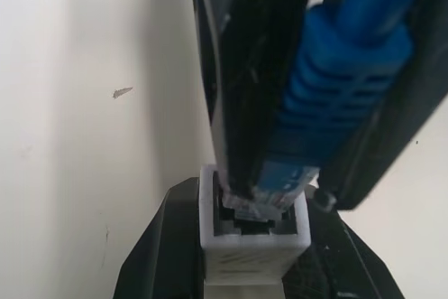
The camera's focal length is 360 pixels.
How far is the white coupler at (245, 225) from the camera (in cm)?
6.9
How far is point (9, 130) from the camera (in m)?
0.12
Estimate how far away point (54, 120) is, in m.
0.12
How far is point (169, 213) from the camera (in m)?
0.07
